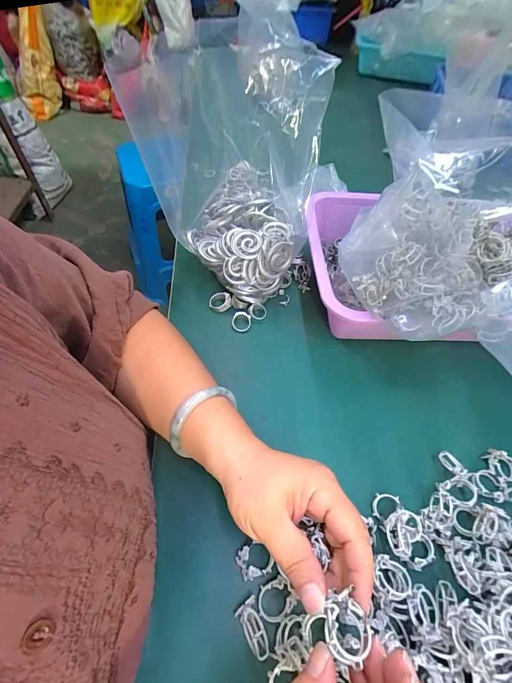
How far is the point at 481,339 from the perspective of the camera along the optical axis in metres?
0.28

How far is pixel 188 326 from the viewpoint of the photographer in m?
0.41

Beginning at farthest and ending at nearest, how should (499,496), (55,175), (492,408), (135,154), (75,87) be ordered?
(75,87), (55,175), (135,154), (492,408), (499,496)

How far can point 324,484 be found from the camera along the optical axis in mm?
211

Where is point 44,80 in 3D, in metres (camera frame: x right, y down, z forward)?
(-1.223, -1.509, 1.896)

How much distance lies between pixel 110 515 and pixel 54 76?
103.69 inches

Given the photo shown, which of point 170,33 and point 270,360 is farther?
point 170,33

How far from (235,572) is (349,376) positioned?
22.7 centimetres

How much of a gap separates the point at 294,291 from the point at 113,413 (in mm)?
286

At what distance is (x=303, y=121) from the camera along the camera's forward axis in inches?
12.34

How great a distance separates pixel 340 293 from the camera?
1.262 ft

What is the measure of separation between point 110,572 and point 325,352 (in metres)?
0.29

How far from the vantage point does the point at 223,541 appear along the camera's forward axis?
0.901 ft

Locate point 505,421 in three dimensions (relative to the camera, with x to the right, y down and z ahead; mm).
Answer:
(286, 92, 369)

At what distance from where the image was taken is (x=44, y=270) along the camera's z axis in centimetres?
22.1

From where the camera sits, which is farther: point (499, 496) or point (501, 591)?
point (499, 496)

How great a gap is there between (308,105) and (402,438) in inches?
13.80

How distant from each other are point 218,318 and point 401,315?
214 millimetres

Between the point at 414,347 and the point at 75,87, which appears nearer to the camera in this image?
the point at 414,347

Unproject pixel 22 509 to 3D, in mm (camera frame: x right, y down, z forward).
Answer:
(-114, 82, 157)

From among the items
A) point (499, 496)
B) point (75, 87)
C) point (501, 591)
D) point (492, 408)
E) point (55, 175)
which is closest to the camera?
point (501, 591)

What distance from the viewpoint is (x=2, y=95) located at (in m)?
1.21

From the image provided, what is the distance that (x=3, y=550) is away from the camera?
14.7cm
